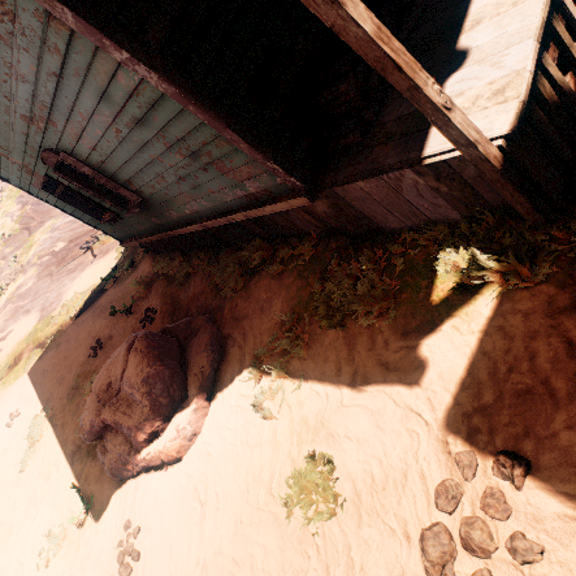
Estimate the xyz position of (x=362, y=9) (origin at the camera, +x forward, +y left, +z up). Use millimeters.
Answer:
(2066, -379, 1448)

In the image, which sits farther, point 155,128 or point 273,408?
point 273,408

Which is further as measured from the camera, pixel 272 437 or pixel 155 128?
pixel 272 437

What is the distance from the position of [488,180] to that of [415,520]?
7.89 ft

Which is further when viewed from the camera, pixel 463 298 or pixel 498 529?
pixel 463 298

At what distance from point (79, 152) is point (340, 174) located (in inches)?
157

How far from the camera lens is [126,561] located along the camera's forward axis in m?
5.79

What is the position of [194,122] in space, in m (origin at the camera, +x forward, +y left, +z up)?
(3.78, 0.91, 1.59)

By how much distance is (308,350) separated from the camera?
4.82 meters

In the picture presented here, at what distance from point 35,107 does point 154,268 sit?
636 cm

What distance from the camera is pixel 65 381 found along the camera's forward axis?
34.4 feet

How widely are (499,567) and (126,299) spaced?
1060 cm

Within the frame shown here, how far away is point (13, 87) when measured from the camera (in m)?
4.42

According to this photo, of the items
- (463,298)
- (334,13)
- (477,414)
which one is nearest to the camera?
(334,13)

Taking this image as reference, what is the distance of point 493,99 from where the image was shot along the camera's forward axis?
292 cm

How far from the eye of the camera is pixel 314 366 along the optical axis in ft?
15.2

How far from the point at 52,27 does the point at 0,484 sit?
10567 mm

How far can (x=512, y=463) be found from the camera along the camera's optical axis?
2766 millimetres

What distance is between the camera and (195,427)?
579 centimetres

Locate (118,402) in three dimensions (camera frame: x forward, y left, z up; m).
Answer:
(6.49, 2.67, -1.76)

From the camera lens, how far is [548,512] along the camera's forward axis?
103 inches

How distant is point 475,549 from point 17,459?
418 inches

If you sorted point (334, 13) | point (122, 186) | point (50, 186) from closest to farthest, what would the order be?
point (334, 13) → point (122, 186) → point (50, 186)
